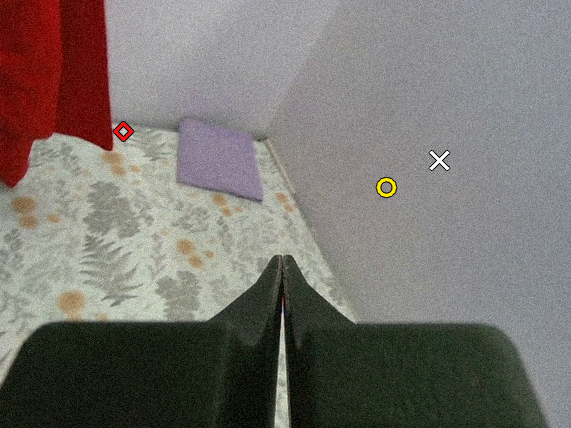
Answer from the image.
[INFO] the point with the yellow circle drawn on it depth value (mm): 822
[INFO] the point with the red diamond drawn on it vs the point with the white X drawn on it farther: point with the red diamond drawn on it
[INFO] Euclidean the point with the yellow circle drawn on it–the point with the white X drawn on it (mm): 141
